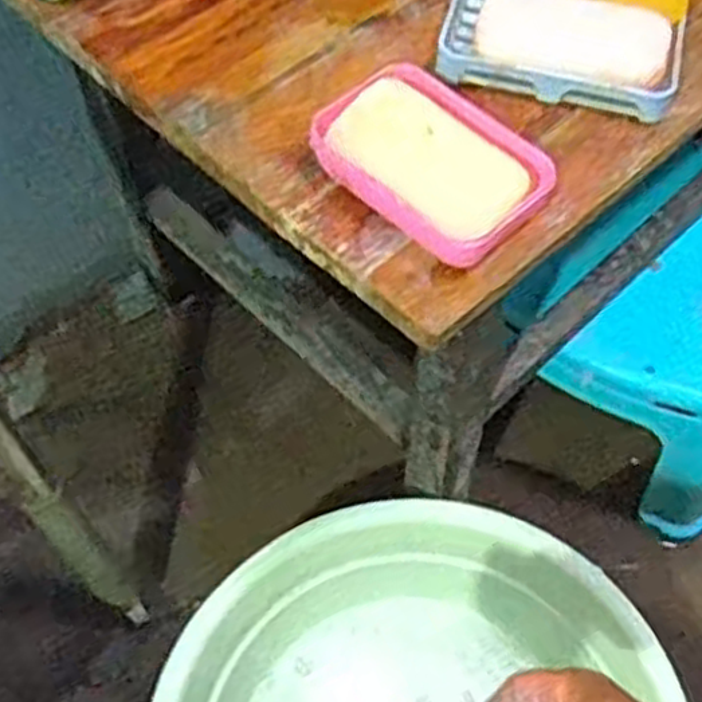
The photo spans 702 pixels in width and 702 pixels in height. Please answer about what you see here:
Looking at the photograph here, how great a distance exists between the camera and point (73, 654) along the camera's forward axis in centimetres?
78.0

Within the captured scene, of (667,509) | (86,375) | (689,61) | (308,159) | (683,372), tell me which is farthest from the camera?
(86,375)

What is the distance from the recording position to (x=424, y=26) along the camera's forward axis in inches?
20.63

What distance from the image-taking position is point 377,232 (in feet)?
1.466

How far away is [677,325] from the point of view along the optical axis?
737 mm

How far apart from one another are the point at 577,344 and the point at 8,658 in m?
0.538

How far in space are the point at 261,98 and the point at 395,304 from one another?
0.147m

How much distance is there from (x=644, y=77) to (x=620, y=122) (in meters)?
0.026

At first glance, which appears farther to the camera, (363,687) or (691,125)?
(363,687)

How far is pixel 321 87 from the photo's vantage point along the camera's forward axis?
0.498 meters

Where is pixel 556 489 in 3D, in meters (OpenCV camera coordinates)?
(0.189, 0.127, 0.834)

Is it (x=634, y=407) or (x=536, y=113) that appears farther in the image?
(x=634, y=407)

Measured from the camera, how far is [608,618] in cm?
66.5

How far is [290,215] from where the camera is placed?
17.90 inches

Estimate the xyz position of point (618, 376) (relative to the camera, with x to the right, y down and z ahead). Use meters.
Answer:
(0.212, 0.020, 0.722)

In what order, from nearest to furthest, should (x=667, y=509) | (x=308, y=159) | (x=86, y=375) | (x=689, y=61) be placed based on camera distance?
(x=308, y=159), (x=689, y=61), (x=667, y=509), (x=86, y=375)

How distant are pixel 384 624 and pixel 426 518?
115 millimetres

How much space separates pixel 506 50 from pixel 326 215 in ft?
0.450

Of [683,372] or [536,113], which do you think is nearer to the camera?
[536,113]

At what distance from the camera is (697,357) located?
721 millimetres

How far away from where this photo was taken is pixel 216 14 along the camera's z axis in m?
0.536

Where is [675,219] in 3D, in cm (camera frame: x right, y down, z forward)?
(26.4, -10.6, 74.4)

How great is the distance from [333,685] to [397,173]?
471mm
